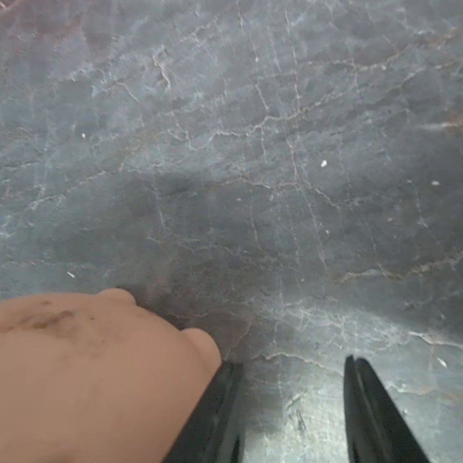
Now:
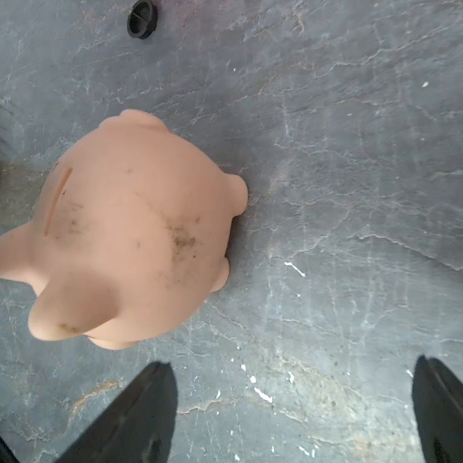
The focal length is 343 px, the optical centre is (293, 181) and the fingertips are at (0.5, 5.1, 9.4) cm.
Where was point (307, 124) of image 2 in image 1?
[187, 211]
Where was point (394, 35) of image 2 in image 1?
[282, 100]
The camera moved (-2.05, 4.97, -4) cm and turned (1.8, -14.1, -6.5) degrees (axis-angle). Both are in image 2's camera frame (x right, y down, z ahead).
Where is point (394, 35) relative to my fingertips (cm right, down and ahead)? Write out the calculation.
In image 1: (282, 100)
Lens distortion: small, but non-square pixels can throw off triangulation
Depth by eye ≈ 19.7 cm
Right of the camera ≈ 5.9 cm
Down from the camera ≈ -7.8 cm
Offset = (right, down, depth) − fingertips = (5.9, -7.8, 19.7) − (0.5, 5.1, 9.4) = (5.4, -12.9, 10.3) cm
Would closing now pinch that exact spot? no
